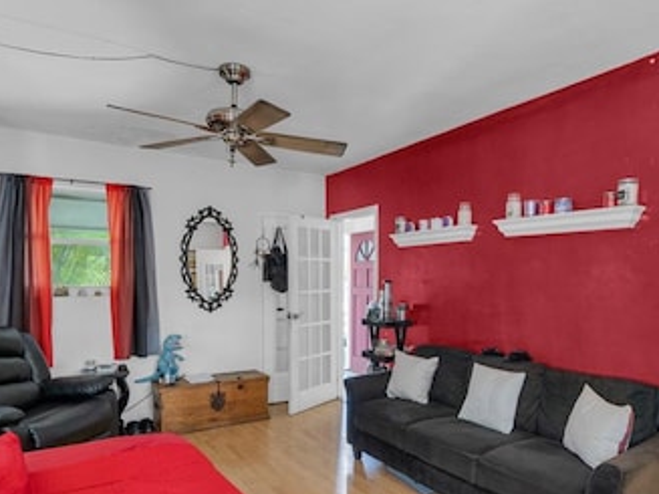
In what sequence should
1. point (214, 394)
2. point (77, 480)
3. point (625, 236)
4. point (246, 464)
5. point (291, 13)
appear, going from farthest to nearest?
point (214, 394), point (246, 464), point (625, 236), point (291, 13), point (77, 480)

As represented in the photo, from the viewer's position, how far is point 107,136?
4.21 m

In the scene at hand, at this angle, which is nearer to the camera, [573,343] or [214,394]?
[573,343]

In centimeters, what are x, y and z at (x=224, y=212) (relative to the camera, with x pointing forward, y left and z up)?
(499, 104, 32)

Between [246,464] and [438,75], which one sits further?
[246,464]

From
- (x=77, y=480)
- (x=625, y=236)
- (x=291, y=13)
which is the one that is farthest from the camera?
(x=625, y=236)

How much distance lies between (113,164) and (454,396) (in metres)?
3.49

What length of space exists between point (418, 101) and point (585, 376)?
6.73 ft

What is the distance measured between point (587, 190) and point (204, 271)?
3443mm

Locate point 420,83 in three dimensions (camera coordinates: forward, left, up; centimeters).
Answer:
(304, -57, 99)

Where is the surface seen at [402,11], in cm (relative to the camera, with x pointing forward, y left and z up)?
(223, -33, 104)

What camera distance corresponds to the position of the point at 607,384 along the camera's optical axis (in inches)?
103

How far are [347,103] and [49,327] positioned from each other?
2990mm

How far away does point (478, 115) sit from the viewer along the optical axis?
3633mm

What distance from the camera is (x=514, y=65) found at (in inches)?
109

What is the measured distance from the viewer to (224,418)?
14.4 ft

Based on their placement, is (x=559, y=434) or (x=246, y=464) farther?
(x=246, y=464)

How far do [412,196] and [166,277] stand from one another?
2418 millimetres

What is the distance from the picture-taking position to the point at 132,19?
7.70ft

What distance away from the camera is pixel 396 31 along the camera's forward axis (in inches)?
94.9

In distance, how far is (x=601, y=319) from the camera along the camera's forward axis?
2804 mm

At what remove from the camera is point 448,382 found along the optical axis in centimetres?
341

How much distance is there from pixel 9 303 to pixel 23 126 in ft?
4.58
